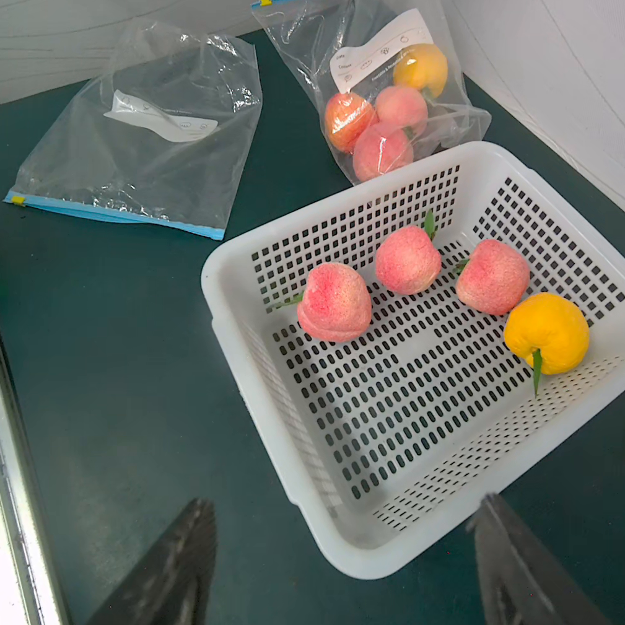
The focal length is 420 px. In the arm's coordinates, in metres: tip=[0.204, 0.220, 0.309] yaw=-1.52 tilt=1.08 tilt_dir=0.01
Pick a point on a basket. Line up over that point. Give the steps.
Basket: at (358, 555)
Where the gripper would land: (309, 576)
Offset right in the image ≈ 0.028 m
Offset up in the image ≈ 0.008 m
Image right, in the arm's axes = (cos(yaw), sin(yaw)) = (cos(-1.52), sin(-1.52)) = (0.051, -0.999)
Image up, in the arm's axes = (-sin(yaw), cos(yaw)) = (0.999, 0.051)
Move = offset right × image right + offset up × image up = 0.028 × (0.051, -0.999) + 0.008 × (0.999, 0.051) = (0.009, -0.028) m
Target = tip + move = (0.204, 0.220) + (0.009, -0.028) = (0.213, 0.192) m
Length of the move = √(0.009² + (-0.028)²) = 0.029 m
Lined up already (within 0.02 m)? 0.029 ≥ 0.02, so no
